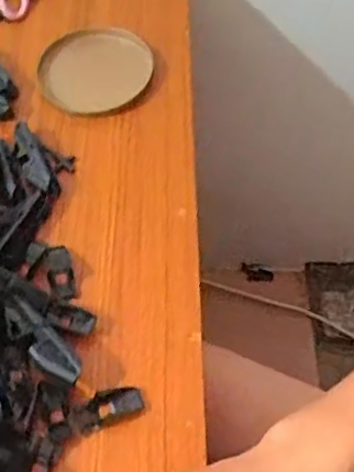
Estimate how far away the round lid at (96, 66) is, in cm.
54.2
